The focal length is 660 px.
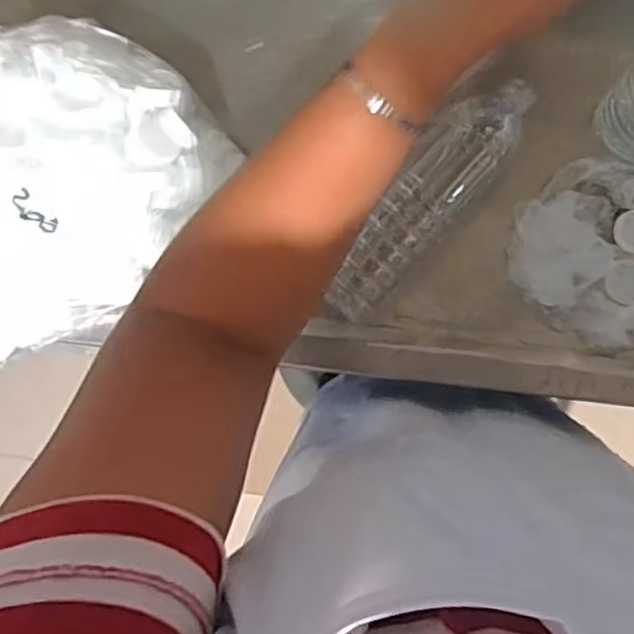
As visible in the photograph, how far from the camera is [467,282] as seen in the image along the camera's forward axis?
489 mm

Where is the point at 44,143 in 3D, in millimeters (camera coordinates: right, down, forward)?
(-170, -117, 462)

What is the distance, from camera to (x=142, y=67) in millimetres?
473

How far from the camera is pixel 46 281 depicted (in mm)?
492

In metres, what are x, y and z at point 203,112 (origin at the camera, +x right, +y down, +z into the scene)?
(-0.079, -0.155, 0.498)

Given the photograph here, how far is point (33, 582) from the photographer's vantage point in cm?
21.9

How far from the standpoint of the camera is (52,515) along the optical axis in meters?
0.254

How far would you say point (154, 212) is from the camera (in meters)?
0.468

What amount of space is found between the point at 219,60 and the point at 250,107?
0.047 m

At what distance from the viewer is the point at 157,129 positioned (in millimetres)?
467

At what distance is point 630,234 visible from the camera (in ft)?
1.444

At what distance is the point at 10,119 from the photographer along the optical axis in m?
0.460

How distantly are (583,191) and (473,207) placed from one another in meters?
0.085

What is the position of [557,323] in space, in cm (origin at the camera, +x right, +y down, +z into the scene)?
(17.9, 0.4, 46.3)
